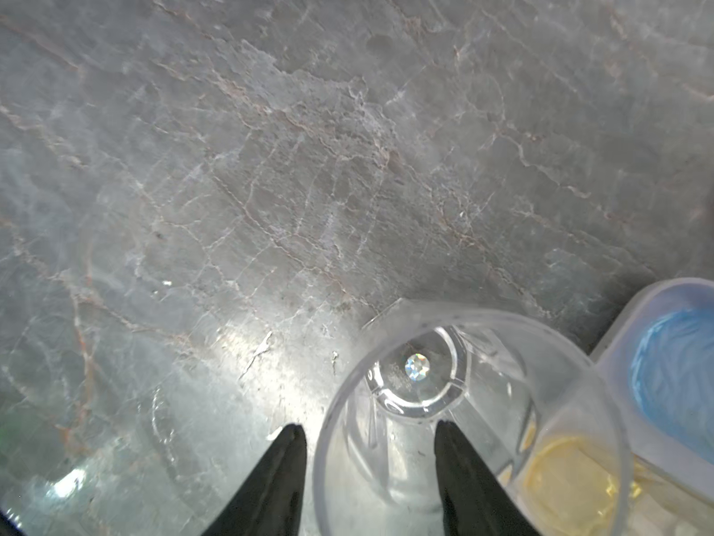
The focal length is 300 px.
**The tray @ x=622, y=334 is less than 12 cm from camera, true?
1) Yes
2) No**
2

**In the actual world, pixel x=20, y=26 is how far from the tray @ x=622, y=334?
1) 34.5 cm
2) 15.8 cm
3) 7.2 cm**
1

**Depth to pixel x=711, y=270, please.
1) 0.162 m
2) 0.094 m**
1

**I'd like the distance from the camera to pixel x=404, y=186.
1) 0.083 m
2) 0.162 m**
2

